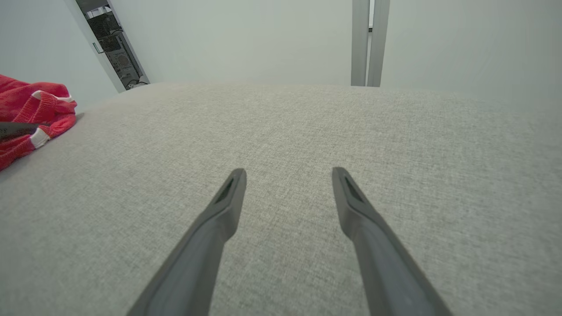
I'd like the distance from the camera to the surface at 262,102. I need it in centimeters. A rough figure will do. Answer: Approx. 27 centimeters
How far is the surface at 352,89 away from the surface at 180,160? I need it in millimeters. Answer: Approx. 214 millimeters
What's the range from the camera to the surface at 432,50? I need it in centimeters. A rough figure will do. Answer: Approx. 46 centimeters
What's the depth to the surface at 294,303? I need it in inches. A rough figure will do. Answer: Approx. 4 inches
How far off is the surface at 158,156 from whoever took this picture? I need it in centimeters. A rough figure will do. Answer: Approx. 21 centimeters
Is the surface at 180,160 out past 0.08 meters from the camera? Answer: Yep
